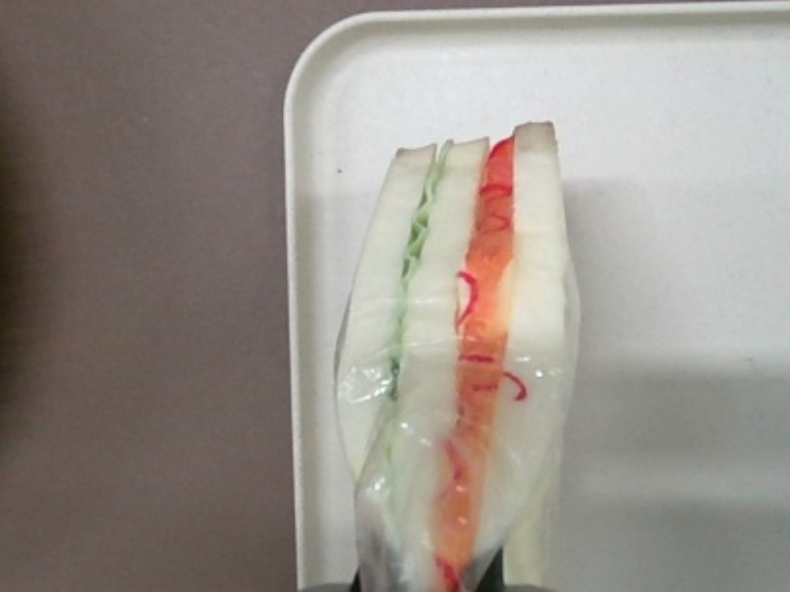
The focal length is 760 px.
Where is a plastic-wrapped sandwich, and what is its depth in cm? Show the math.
Location: (457, 348)
Edge pixels: (336, 387), (569, 387)
Span in the image = 569 - 336 = 233 px
True span: about 4.7 cm
Distance = focal length * true span / span in the image = 760 * 4.7 / 233 = 15.3 cm
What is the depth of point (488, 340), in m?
0.15
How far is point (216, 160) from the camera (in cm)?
27.9
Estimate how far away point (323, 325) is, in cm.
27.8
